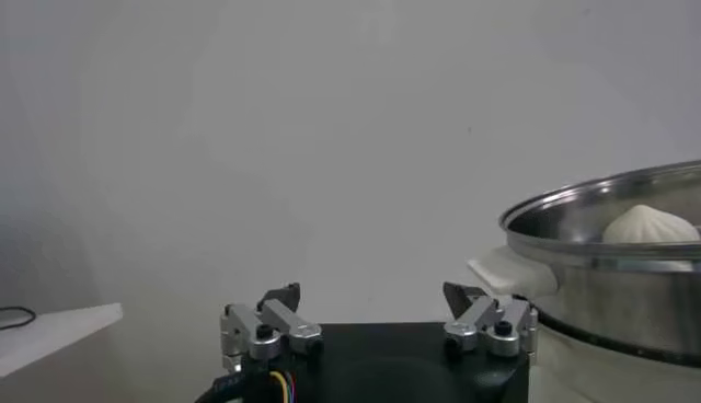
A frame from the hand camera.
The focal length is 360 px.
Input: From this vantage point, how far off is the steamer @ (613, 263)?
Output: 21.7 cm.
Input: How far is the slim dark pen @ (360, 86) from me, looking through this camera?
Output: I can't answer that: there isn't a slim dark pen in the photo.
